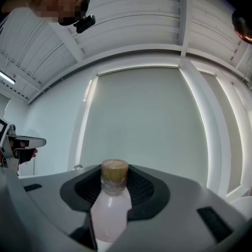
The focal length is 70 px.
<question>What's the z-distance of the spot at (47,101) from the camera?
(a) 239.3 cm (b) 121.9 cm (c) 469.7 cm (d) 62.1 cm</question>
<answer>b</answer>
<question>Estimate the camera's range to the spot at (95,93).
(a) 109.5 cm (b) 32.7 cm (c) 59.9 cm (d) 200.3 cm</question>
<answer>a</answer>
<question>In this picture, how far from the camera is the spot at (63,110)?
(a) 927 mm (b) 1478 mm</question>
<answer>a</answer>
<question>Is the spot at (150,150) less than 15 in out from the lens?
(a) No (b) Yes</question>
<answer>a</answer>
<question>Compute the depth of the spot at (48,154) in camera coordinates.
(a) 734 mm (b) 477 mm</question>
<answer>a</answer>
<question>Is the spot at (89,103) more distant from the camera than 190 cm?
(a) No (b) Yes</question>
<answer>a</answer>
